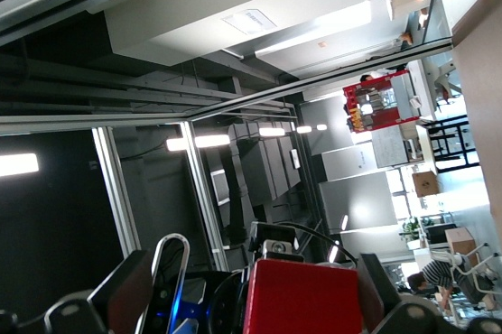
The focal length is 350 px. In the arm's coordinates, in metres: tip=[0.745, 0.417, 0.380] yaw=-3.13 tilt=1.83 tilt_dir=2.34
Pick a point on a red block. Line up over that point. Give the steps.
Red block: at (301, 302)
Spot straight below the gripper: right of the image
Offset right in the image ≈ 0.061 m, ignoring height (the point only appears left of the landing spot because of the viewpoint)
Offset up in the image ≈ 0.007 m
Image right, in the arm's axes = (cos(yaw), sin(yaw)) = (cos(-3.13), sin(-3.13)) = (-1.000, -0.012)
Image up, in the arm's axes = (-sin(yaw), cos(yaw)) = (0.012, -1.000)
Move = offset right · image right + offset up · image up = 0.061 · (-1.000, -0.012) + 0.007 · (0.012, -1.000) = (-0.061, -0.008) m
Target = tip + move = (0.745, 0.417) + (-0.061, -0.008) = (0.684, 0.409) m
Length of the move = √((-0.061)² + (-0.008)²) = 0.062 m
Lined up already (within 0.02 m)? 0.062 ≥ 0.02, so no
